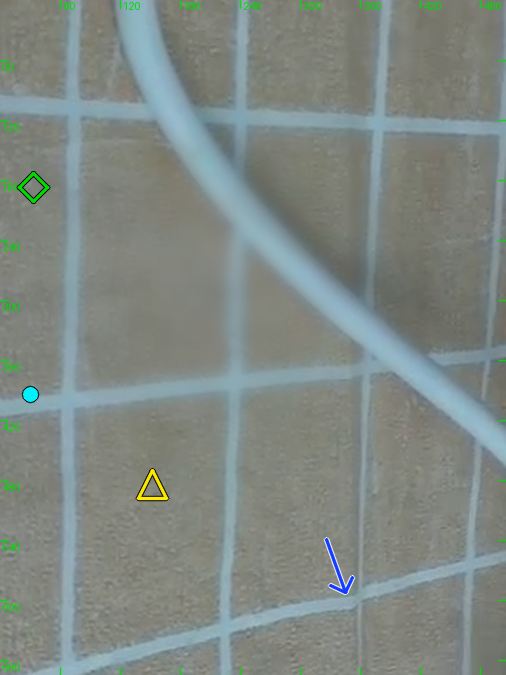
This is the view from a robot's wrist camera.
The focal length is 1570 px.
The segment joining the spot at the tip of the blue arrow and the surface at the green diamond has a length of 11.9 cm.
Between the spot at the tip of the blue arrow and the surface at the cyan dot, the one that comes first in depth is the surface at the cyan dot.
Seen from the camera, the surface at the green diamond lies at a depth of 24.8 cm.
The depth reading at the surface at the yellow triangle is 27.7 cm.
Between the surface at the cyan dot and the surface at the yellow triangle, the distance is 3.4 cm.
